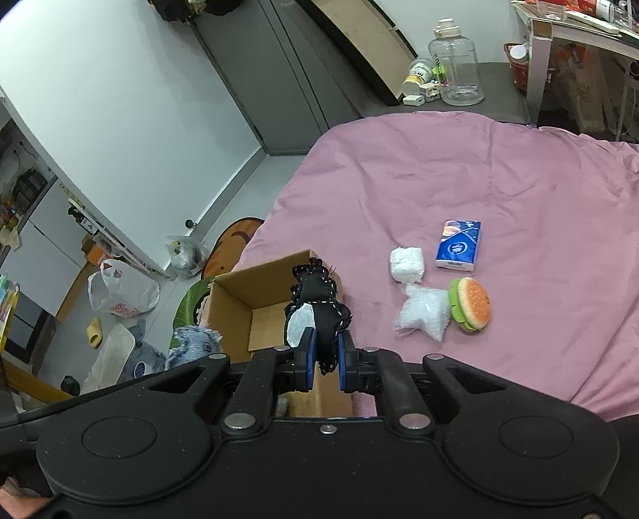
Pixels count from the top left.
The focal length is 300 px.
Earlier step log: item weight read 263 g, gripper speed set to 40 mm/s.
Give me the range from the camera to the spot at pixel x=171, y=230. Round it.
1.28 m

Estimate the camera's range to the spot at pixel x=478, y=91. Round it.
0.58 m

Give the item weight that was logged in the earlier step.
263 g

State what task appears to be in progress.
The gripper seems to be moving small items between the pink-covered surface and a cardboard box.

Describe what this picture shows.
A black gripper holds a dark item with a studded or stitched edge over an open cardboard box, beside a pink-covered surface with a toy burger, a blue and white packet and two white wrapped items on it.

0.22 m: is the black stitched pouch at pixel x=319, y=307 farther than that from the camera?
no

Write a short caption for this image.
A gripper holds a black item above a cardboard box in a cluttered room.

